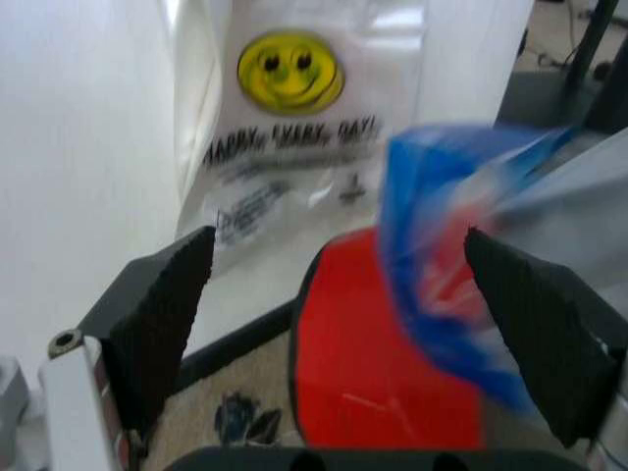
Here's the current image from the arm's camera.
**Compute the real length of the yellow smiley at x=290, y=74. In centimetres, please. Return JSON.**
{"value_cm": 11.7}

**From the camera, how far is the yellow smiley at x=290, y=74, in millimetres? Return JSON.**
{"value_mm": 353}

